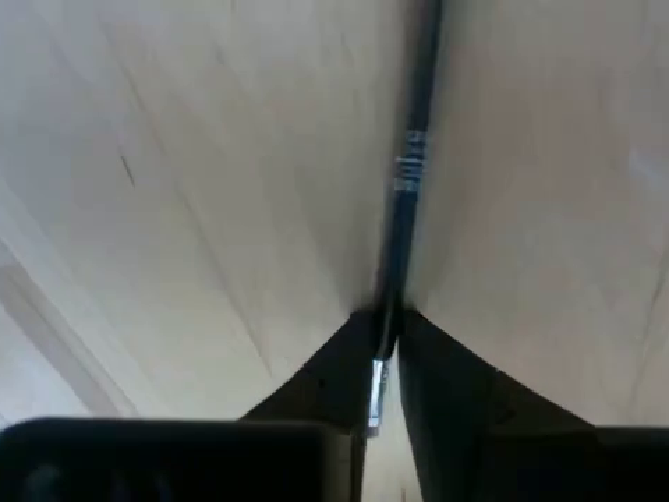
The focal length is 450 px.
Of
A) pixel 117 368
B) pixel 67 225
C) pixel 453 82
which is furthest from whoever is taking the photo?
pixel 117 368

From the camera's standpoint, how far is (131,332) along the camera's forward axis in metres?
0.100

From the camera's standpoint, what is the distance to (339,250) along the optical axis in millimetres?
81

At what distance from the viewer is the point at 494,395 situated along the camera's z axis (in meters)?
0.064

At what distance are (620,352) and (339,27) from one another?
8.5 cm

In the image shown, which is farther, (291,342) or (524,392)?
(291,342)

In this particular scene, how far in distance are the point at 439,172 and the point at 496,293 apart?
0.028 meters

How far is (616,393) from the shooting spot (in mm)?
101

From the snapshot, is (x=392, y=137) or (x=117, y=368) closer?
(x=392, y=137)

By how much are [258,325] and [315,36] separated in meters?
0.057

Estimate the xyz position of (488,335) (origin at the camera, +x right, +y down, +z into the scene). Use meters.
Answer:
(0.031, 0.017, 0.091)

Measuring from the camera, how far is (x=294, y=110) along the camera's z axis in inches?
2.58

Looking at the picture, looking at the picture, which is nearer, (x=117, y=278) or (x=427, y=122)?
(x=427, y=122)

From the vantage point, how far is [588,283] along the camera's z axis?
0.083m

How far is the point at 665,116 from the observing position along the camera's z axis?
0.064 m

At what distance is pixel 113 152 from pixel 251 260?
0.028 metres

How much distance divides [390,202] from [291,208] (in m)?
0.017

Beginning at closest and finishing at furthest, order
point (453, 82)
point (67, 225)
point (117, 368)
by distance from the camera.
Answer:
point (453, 82)
point (67, 225)
point (117, 368)

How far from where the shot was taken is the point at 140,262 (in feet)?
0.280

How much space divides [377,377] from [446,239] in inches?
1.40

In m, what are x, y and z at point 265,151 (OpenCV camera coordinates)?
(-0.011, -0.015, 0.069)

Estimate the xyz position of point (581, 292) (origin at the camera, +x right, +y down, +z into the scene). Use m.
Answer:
(0.047, 0.008, 0.084)

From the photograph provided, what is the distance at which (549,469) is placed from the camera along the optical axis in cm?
3.8
